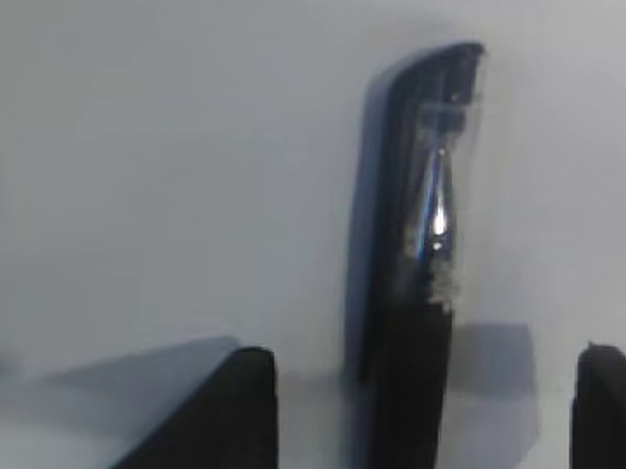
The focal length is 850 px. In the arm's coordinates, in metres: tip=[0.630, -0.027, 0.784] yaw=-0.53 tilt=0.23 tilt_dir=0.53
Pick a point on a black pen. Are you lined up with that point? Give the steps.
Black pen: pixel (419, 300)
Spot straight below the gripper: (427, 406)
Gap right in the picture ~ -0.001 m
Gap up in the picture ~ 0.016 m
Picture right, in the arm's axes = (cos(yaw), sin(yaw)) = (cos(-0.53), sin(-0.53)) = (0.863, -0.506)
Picture up, in the arm's axes = (-sin(yaw), cos(yaw)) = (0.506, 0.863)
Move = gap right * picture right + gap up * picture up = -0.001 * (0.863, -0.506) + 0.016 * (0.506, 0.863) = (0.007, 0.014) m
Target = tip + move = (0.630, -0.027) + (0.007, 0.014) = (0.637, -0.013) m
Distance to move = sqrt(0.007**2 + 0.014**2) = 0.016 m
Lined up (within 0.02 m)? 0.016 < 0.02, so yes
